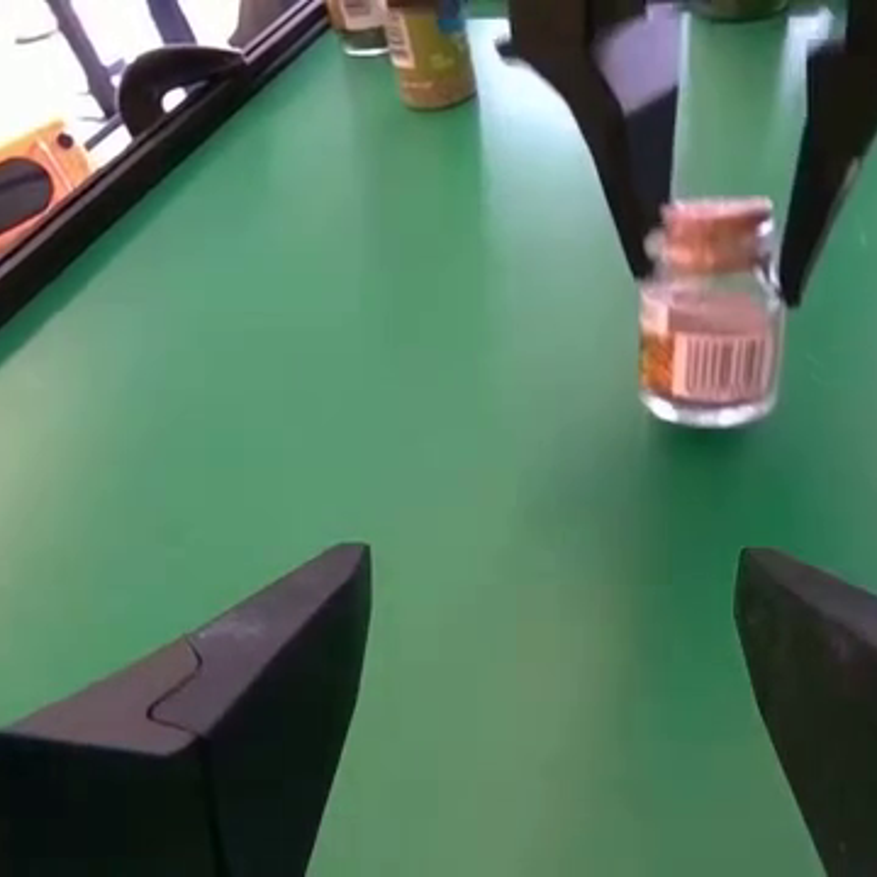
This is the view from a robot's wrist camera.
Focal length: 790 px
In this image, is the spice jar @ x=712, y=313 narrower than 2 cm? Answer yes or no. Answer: no
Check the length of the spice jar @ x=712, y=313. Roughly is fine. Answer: 6 cm
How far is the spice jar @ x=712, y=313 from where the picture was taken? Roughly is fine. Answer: 21 cm
